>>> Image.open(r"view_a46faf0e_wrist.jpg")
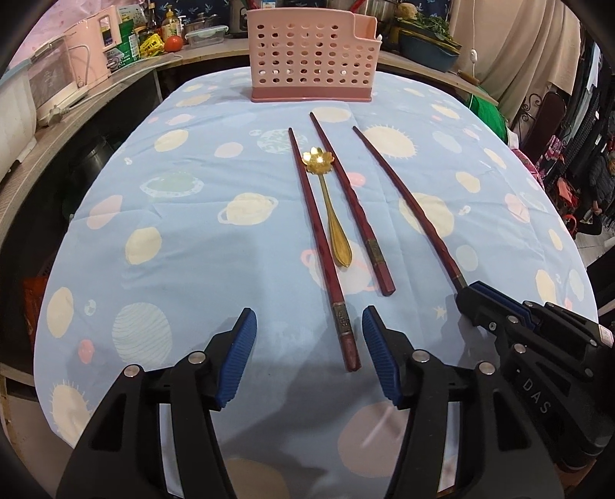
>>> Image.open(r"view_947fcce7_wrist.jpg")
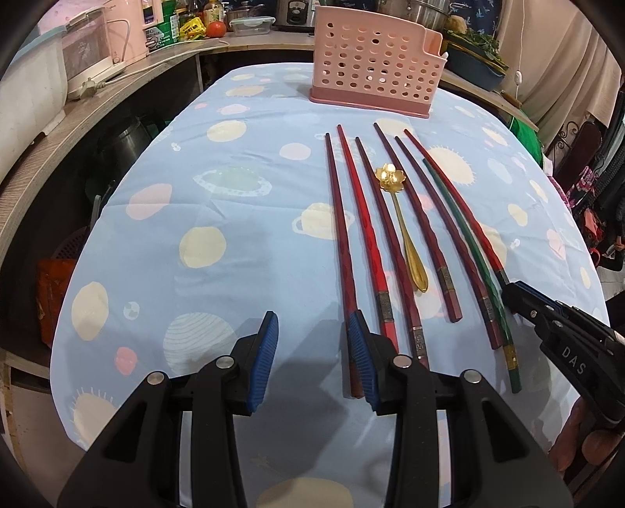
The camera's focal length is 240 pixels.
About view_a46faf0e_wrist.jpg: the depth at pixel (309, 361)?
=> It's roughly 11.7 cm from the lens.
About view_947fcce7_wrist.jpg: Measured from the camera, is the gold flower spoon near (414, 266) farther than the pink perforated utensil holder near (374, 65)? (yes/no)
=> no
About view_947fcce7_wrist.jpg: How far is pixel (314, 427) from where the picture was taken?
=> 10.1 cm or so.
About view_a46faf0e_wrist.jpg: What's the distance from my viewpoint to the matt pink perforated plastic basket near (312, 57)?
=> Approximately 23.9 cm.
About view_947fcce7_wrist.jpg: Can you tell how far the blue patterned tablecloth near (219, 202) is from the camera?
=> Roughly 17.5 cm.
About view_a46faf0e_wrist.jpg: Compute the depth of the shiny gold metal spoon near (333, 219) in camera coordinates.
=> Around 17.0 cm.
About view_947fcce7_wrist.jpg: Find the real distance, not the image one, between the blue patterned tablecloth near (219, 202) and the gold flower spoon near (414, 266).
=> My estimate is 15.3 cm.
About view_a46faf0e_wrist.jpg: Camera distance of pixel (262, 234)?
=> 16.0 cm from the camera.
